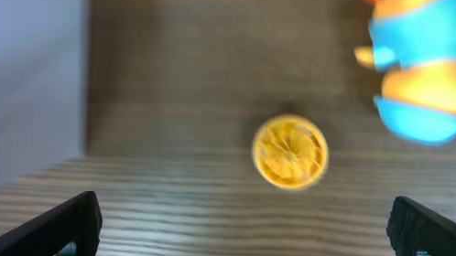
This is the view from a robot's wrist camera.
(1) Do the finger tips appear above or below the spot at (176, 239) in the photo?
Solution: above
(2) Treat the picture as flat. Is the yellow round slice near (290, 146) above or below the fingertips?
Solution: above
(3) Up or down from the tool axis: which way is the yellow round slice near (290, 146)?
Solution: down
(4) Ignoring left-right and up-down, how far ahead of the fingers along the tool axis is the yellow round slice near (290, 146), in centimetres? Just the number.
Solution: 9.9
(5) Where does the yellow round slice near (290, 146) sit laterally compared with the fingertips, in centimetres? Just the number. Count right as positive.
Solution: 2.7
